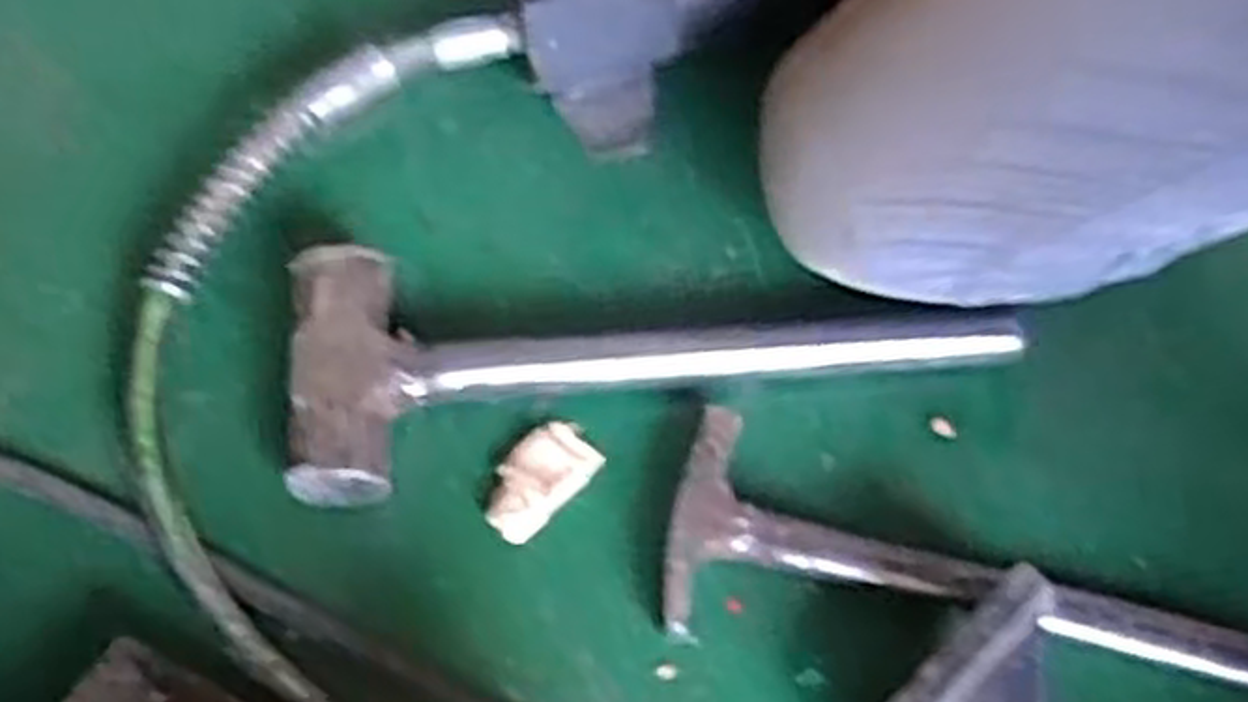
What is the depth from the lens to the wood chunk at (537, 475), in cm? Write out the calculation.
Edge pixels: (488, 524), (582, 433)
True size across the view ~ 5.7 cm
Size in the image = sqrt((582 - 488)**2 + (524 - 433)**2) = 131 px
Focal length ~ 1380 px
Distance = focal length * true size / size in the image = 1380 * 5.7 / 131 = 60.0 cm
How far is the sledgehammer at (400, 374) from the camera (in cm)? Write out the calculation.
Edge pixels: (296, 323), (1024, 351)
True size across the view ~ 31.7 cm
Size in the image = sqrt((1024 - 296)**2 + (351 - 323)**2) = 729 px
Distance = focal length * true size / size in the image = 1380 * 31.7 / 729 = 60.0 cm
